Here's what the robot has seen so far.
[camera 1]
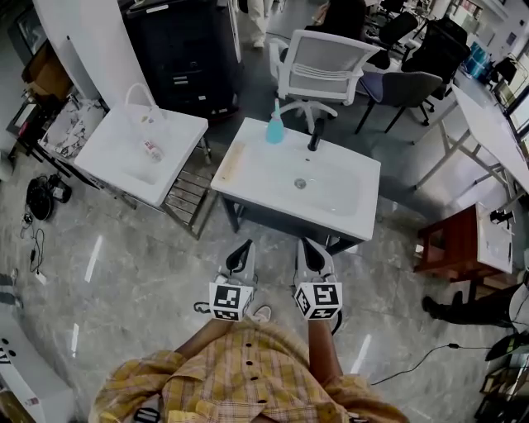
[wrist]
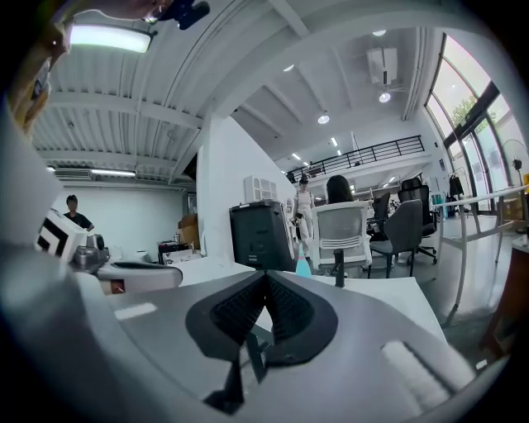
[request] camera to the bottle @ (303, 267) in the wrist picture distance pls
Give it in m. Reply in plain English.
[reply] 0.56 metres, roughly.
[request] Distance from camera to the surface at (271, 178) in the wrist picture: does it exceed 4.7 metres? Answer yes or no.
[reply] no
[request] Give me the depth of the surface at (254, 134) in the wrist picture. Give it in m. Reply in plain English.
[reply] The camera is 5.78 metres from the surface at (254, 134) in the wrist picture.
